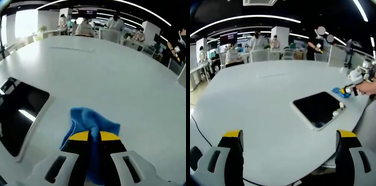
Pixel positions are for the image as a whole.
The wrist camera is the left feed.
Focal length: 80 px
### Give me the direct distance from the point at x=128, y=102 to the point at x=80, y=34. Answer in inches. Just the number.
81.4

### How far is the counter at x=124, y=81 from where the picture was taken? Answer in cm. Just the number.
23.9

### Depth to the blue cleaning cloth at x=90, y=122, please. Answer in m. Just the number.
0.115

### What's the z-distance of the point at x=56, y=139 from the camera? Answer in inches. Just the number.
4.1

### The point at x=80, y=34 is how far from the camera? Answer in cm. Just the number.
159.9

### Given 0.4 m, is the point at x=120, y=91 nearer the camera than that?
yes

